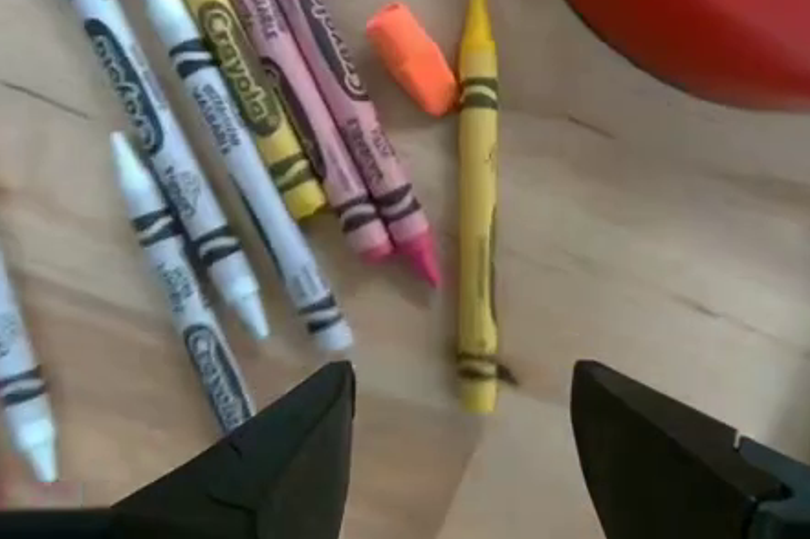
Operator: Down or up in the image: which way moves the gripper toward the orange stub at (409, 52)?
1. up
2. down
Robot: 1
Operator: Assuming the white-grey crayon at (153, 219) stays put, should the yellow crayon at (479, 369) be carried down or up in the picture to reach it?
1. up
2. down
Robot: 1
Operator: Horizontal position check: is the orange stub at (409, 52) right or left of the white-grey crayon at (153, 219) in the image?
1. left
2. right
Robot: 2
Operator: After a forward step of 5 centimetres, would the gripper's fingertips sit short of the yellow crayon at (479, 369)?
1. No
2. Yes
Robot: 1
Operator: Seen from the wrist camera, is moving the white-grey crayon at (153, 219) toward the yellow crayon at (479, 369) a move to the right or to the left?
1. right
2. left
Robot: 1
